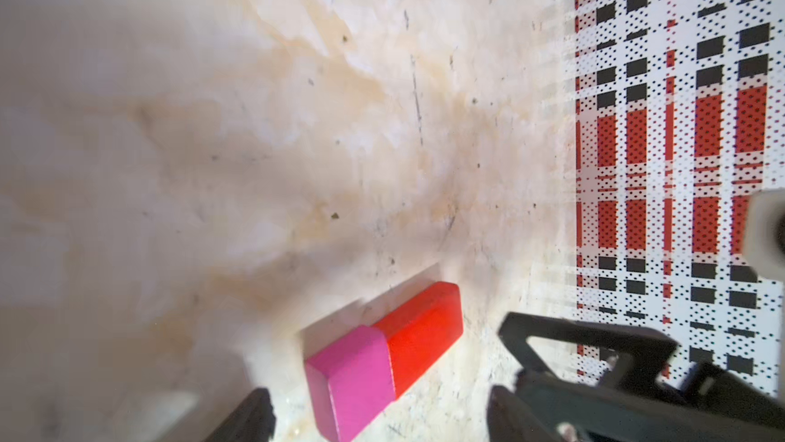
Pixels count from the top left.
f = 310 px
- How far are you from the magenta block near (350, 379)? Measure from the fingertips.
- 0.7 inches
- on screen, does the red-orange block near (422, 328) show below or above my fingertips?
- above
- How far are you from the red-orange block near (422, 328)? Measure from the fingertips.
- 2.1 inches
